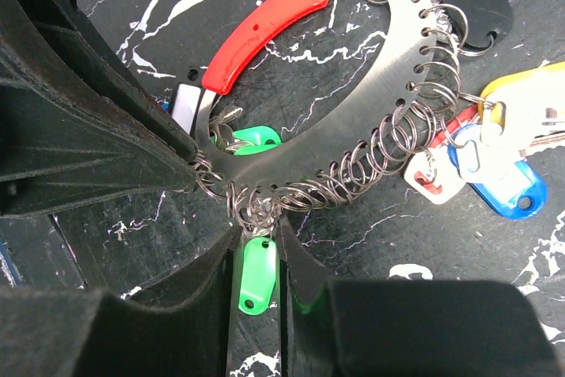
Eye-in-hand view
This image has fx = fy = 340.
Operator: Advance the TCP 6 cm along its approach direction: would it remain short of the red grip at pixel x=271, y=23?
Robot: yes
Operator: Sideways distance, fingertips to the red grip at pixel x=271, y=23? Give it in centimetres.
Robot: right 0.7
